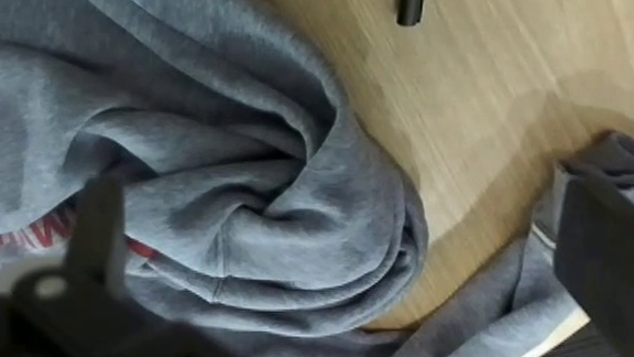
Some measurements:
Which one is deeper in the image, the point at (280,355) or the point at (308,51)? Reply in plain English. Answer: The point at (280,355) is the farther one.
How far would I have to move to get from the point at (172,187) to the point at (155,214) in a straight line? Reply in plain English. Answer: 1.6 cm or so.
camera to the point at (172,187) distance pls
Reply in plain English. Answer: Around 40.0 cm.
depth from camera for the point at (257,170)
Reply in plain English. Answer: Around 40.3 cm.
